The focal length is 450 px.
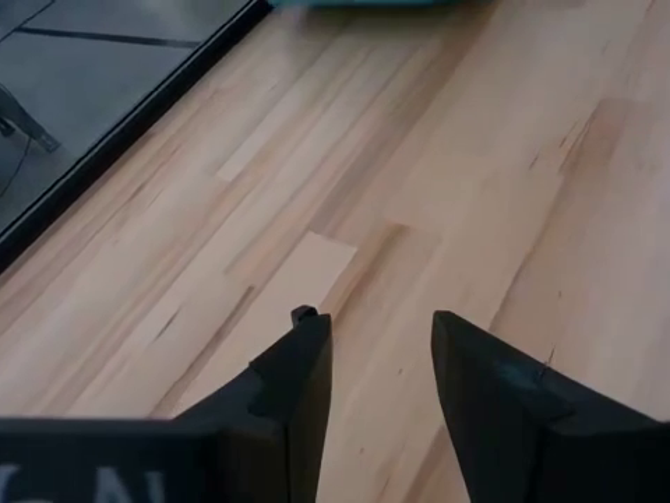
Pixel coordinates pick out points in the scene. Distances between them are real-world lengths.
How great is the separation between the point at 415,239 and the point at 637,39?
0.822ft

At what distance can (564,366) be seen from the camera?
0.212 m

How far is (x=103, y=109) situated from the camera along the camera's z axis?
7.625 ft

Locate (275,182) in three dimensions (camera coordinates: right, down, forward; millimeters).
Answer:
(-47, -55, 360)

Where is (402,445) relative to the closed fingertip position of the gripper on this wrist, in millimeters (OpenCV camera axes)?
(19, 71, 103)

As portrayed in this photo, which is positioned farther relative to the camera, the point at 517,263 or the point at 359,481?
the point at 517,263

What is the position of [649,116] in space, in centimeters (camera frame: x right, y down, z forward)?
(20.9, -9.0, 29.3)

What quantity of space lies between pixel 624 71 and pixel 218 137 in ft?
1.110

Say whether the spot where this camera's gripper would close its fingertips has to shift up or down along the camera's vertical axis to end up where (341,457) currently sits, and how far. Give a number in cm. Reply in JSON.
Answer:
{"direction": "down", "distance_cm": 7.9}

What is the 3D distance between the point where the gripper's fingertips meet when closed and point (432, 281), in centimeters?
16.0

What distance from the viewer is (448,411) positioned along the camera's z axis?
0.093 meters

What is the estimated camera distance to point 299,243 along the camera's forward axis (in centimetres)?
31.2

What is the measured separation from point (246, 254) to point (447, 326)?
24.1 centimetres

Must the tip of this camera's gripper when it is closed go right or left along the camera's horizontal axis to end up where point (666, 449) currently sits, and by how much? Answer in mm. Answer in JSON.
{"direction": "right", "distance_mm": 17}

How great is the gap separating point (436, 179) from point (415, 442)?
17.6 cm

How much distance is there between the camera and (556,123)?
31.3cm

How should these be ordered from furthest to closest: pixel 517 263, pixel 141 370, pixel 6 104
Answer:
pixel 6 104 → pixel 141 370 → pixel 517 263

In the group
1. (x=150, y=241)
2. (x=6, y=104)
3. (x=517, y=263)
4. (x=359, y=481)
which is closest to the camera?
(x=359, y=481)

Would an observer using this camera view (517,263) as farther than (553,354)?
Yes

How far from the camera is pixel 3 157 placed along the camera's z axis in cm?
228.2

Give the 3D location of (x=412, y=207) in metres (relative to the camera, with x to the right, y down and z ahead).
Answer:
(0.052, -0.029, 0.303)

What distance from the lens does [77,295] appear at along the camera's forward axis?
345 millimetres

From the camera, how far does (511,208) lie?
0.913 ft

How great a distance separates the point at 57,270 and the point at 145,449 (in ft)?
1.303

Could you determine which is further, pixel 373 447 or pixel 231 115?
pixel 231 115

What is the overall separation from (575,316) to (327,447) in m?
0.142

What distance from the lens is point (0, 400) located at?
30.2 centimetres
